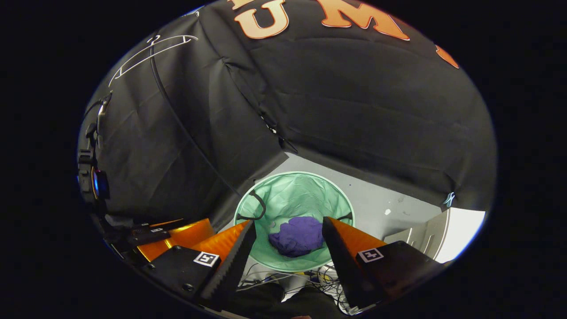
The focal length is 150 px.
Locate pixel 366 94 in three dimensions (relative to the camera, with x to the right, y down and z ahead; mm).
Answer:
(378, -359, 505)

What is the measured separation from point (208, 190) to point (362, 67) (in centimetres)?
138.2

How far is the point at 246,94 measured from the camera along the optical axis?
866mm

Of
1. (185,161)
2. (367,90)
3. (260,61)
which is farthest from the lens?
(185,161)

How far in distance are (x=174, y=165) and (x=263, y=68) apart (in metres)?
0.92

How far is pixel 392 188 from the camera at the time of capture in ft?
2.71

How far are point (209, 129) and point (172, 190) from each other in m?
0.60

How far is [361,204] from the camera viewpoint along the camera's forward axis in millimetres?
869

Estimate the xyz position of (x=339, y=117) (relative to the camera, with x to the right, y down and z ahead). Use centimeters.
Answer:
(30.9, -29.4, 72.8)

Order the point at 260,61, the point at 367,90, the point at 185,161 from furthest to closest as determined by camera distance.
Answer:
the point at 185,161, the point at 260,61, the point at 367,90

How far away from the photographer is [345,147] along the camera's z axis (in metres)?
0.91

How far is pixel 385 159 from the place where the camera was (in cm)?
75.8

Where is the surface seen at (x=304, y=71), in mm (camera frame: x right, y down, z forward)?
(99, -522, 573)

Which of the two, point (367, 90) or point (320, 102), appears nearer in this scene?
point (367, 90)

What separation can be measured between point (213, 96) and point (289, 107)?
0.51 metres

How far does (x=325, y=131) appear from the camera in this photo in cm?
89.6

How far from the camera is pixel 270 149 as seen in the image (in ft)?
4.29

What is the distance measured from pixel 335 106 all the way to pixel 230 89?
68.1cm

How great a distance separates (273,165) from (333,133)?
0.70m

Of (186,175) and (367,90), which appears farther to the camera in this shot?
(186,175)

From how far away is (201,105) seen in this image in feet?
2.37

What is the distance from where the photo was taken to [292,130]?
3.570ft
